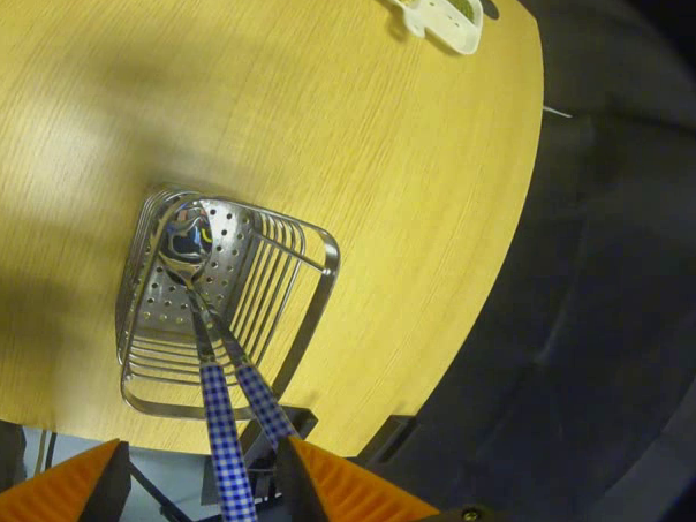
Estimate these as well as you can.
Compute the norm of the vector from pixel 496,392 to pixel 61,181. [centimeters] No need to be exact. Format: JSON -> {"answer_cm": 46}
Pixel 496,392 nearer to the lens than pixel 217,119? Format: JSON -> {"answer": false}
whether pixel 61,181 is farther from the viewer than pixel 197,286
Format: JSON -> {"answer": false}
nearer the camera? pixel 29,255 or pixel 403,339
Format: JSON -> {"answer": "pixel 29,255"}
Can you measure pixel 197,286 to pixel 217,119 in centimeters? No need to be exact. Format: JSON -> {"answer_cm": 12}
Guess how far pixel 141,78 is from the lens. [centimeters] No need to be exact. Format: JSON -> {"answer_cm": 16}
